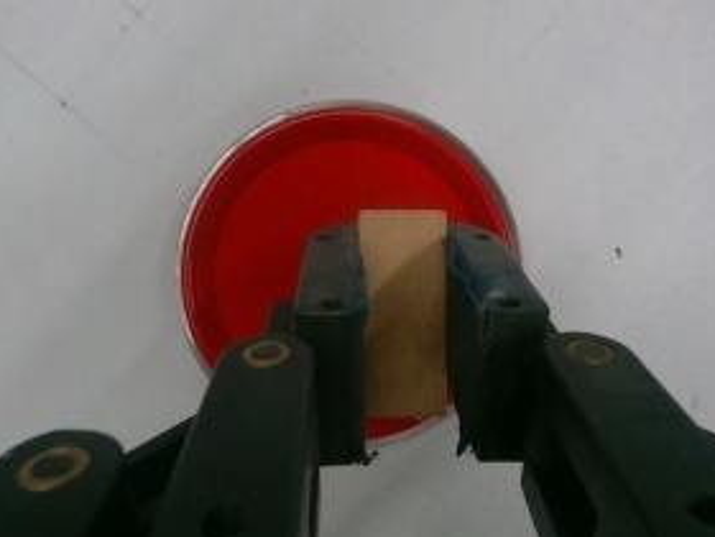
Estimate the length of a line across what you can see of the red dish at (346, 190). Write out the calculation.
Real span ~ 7.1 cm
Opposite edges: (181, 268), (471, 154)
Span in the image = sqrt((471 - 181)**2 + (268 - 154)**2) = 312 px
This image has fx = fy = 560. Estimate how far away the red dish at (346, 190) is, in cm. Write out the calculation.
Distance = focal length * real span / span in the image = 560 * 7.1 / 312 = 12.7 cm
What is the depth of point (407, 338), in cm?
10.3
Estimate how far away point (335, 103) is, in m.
0.13
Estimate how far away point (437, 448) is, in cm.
14.1
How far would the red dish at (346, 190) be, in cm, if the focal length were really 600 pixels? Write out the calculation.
Distance = focal length * real span / span in the image = 600 * 7.1 / 312 = 13.7 cm
